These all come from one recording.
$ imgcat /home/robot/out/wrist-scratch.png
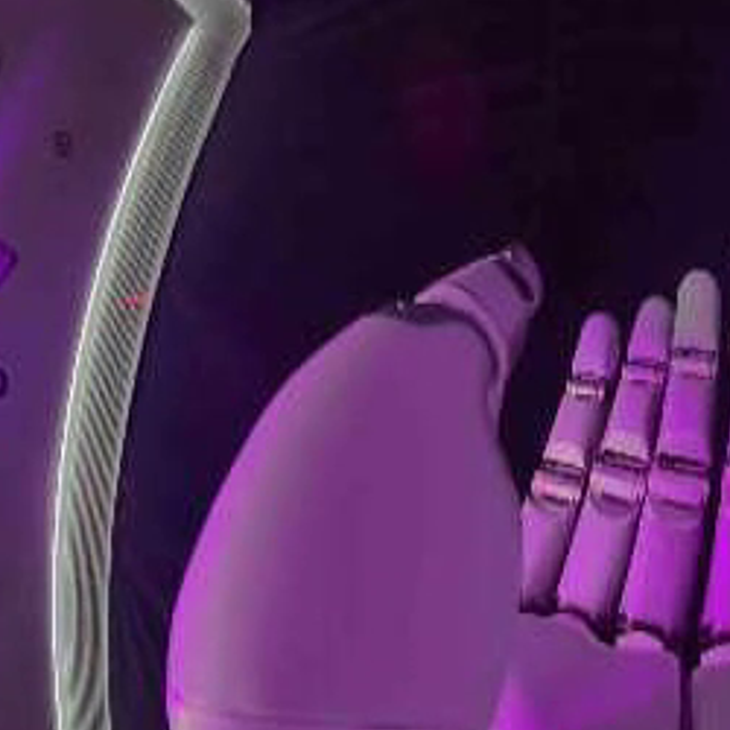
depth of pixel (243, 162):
114.8 centimetres
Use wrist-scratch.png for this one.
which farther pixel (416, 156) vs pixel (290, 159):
Pixel (290, 159)
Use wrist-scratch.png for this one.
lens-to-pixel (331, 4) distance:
119.2 centimetres
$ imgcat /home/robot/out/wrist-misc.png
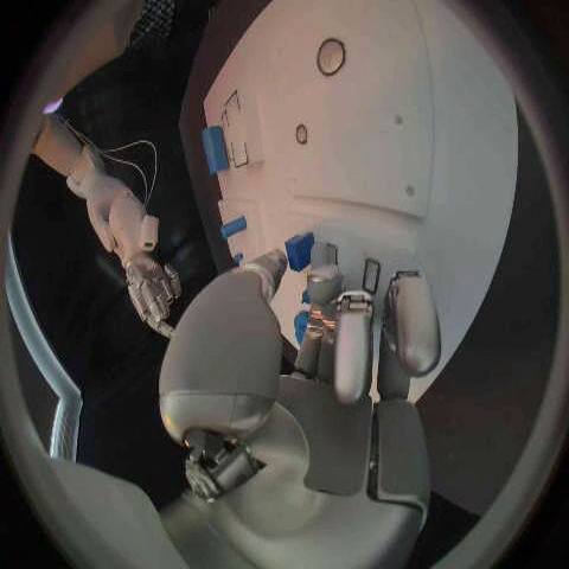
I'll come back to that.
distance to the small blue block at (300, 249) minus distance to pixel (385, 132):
6.6 centimetres
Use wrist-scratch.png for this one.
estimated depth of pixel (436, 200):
71.0 centimetres
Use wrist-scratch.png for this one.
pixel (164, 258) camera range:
127.1 centimetres
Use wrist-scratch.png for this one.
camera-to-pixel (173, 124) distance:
129.2 centimetres
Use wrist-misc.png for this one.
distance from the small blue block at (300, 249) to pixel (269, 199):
7.3 centimetres
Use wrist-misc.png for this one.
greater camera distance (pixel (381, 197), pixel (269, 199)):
Pixel (269, 199)
